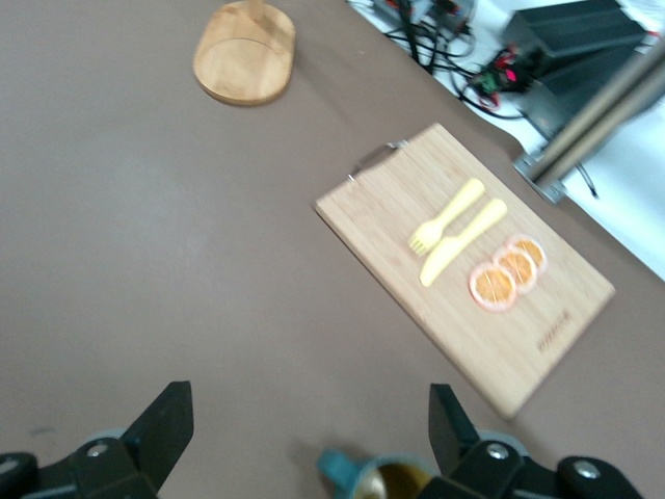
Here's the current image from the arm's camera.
Pick the farther one: the point at (105, 454) or the point at (128, 299). point at (128, 299)
Is the point at (529, 28) or the point at (72, 151) the nearer one? point at (72, 151)
Who's closer to the camera, the point at (103, 230) or the point at (616, 150)? point at (103, 230)
In this picture, how far from the camera is the point at (246, 254), in mm? Leave out the unit. 476
Give the 3D distance separating the point at (529, 28) and the point at (246, 254). [mm] Leave out the unit. 616
